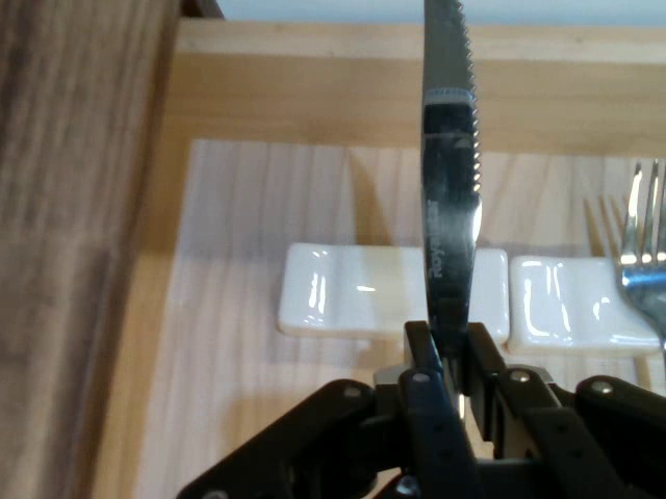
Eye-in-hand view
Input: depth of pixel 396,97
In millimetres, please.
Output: Approximately 274 millimetres.
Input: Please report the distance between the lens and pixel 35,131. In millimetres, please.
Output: It's roughly 229 millimetres from the lens.
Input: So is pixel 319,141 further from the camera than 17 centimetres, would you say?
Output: yes
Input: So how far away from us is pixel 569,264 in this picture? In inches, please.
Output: 11.2 inches, roughly.
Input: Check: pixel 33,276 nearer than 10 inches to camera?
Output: yes
